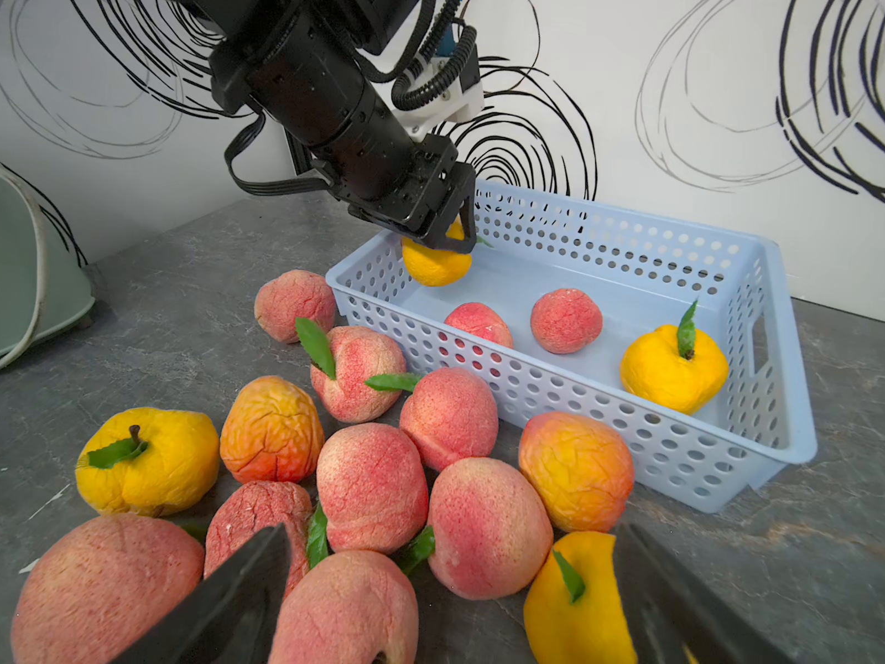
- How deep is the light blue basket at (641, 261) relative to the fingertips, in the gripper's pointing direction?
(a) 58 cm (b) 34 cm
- b
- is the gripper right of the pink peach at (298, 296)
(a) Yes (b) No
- a
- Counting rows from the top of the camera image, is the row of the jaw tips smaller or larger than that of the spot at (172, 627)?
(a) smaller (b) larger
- a
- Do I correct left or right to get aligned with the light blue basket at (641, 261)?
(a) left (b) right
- b
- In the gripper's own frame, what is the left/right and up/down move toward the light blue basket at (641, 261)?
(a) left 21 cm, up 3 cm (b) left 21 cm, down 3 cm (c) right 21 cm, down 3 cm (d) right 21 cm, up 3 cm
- c
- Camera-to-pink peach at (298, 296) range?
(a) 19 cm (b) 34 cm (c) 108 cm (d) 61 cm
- b
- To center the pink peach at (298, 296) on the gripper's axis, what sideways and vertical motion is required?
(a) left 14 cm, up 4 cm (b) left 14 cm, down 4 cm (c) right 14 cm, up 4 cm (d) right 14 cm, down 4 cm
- b
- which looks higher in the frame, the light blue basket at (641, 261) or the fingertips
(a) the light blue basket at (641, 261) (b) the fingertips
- a
